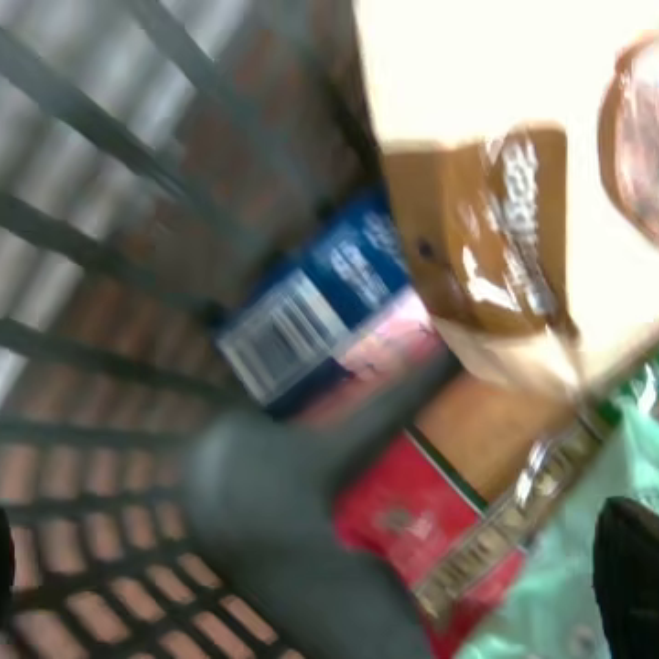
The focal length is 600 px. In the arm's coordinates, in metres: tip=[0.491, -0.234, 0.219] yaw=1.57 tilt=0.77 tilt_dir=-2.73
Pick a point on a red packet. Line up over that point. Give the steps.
Red packet: at (421, 504)
Spot straight below the gripper: (417, 500)
Offset right in the picture ≈ 0.002 m
Offset up in the picture ≈ -0.002 m
Picture right, in the arm's axes = (cos(yaw), sin(yaw)) = (cos(1.57), sin(1.57)) = (0.001, 1.000)
Picture up, in the arm's axes = (-sin(yaw), cos(yaw)) = (-1.000, 0.001)
Move = offset right × picture right + offset up × picture up = 0.002 × (0.001, 1.000) + (-0.002) × (-1.000, 0.001) = (0.002, 0.002) m
Target = tip + move = (0.491, -0.234) + (0.002, 0.002) = (0.493, -0.232) m
Distance to move = √(0.002² + 0.002²) = 0.003 m
Lined up before moving (within 0.02 m)? 0.003 < 0.02, so yes
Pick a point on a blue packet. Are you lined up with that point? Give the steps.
Blue packet: at (317, 301)
Spot straight below the gripper: (417, 500)
Offset right in the picture ≈ -0.030 m
Offset up in the picture ≈ 0.076 m
Picture right, in the arm's axes = (cos(yaw), sin(yaw)) = (cos(1.57), sin(1.57)) = (0.001, 1.000)
Picture up, in the arm's axes = (-sin(yaw), cos(yaw)) = (-1.000, 0.001)
Move = offset right × picture right + offset up × picture up = -0.030 × (0.001, 1.000) + 0.076 × (-1.000, 0.001) = (-0.076, -0.030) m
Target = tip + move = (0.491, -0.234) + (-0.076, -0.030) = (0.415, -0.264) m
Distance to move = √((-0.076)² + (-0.030)²) = 0.082 m
Lined up (within 0.02 m)? 0.082 ≥ 0.02, so no
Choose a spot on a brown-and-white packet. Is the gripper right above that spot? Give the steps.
Brown-and-white packet: at (513, 218)
Spot straight below the gripper: (417, 500)
Offset right in the picture ≈ 0.043 m
Offset up in the picture ≈ 0.087 m
Picture right, in the arm's axes = (cos(yaw), sin(yaw)) = (cos(1.57), sin(1.57)) = (0.001, 1.000)
Picture up, in the arm's axes = (-sin(yaw), cos(yaw)) = (-1.000, 0.001)
Move = offset right × picture right + offset up × picture up = 0.043 × (0.001, 1.000) + 0.087 × (-1.000, 0.001) = (-0.087, 0.043) m
Target = tip + move = (0.491, -0.234) + (-0.087, 0.043) = (0.404, -0.191) m
Distance to move = √((-0.087)² + 0.043²) = 0.097 m
Lined up (within 0.02 m)? 0.097 ≥ 0.02, so no
